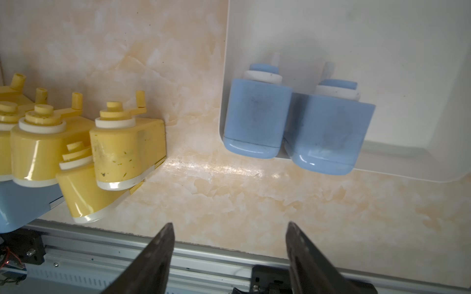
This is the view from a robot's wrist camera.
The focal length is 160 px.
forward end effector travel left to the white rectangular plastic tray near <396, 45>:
15 centimetres
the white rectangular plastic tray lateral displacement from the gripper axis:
right: 19 centimetres
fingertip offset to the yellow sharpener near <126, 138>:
left: 11 centimetres / up: 1 centimetre / forward: 9 centimetres
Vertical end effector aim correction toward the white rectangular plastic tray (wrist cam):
up
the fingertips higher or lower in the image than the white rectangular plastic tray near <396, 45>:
lower
